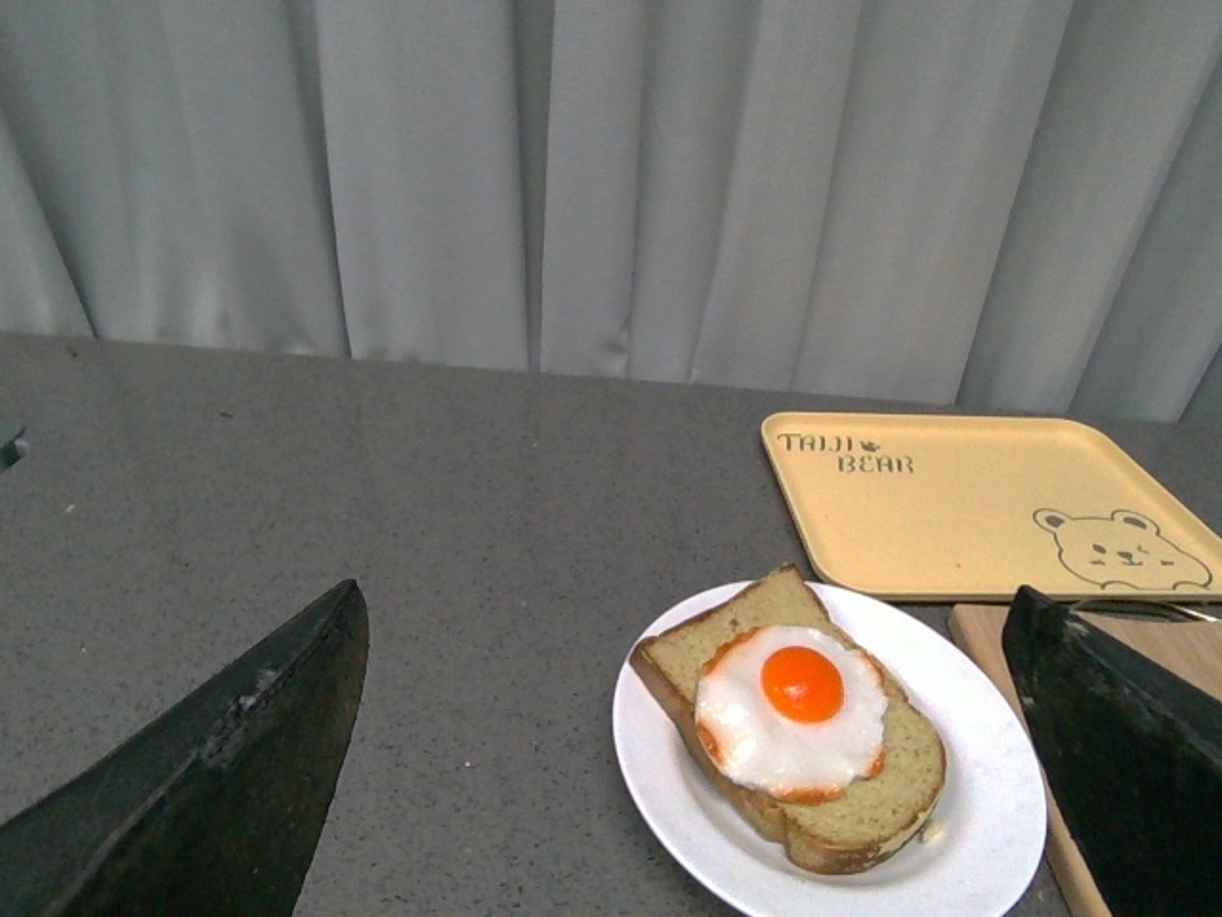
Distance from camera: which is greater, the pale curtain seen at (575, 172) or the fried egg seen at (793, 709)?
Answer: pale curtain
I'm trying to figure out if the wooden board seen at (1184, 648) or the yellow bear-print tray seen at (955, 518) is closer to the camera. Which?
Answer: wooden board
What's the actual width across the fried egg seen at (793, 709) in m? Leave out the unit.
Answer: 0.086
